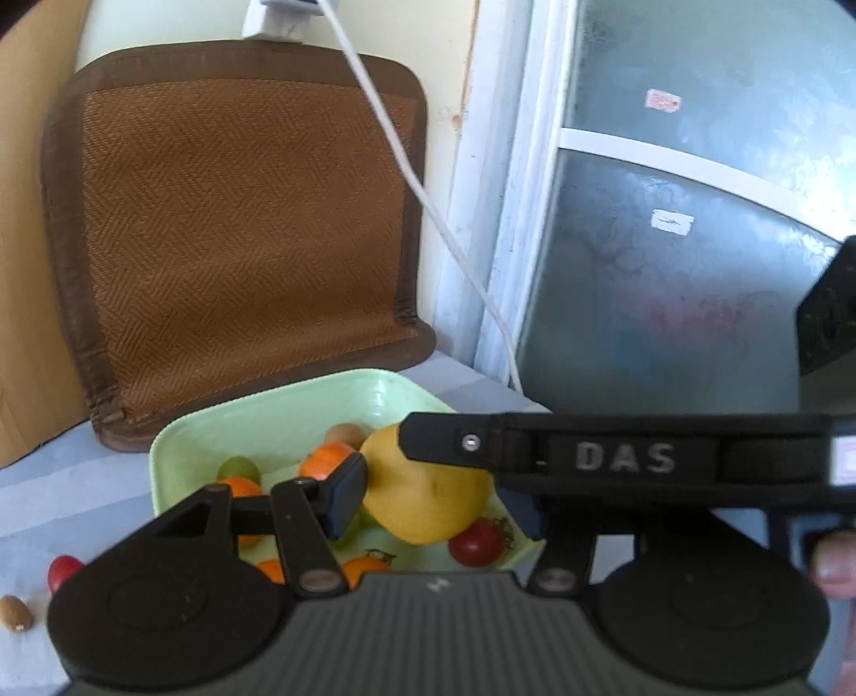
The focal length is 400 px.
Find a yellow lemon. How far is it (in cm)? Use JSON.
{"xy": [423, 504], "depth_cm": 13.3}
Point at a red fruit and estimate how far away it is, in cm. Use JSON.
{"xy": [480, 544], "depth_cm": 18.5}
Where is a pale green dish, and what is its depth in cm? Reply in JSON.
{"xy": [274, 426], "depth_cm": 23.9}
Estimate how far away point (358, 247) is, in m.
0.397
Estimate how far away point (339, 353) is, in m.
0.386
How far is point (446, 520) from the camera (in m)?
0.135
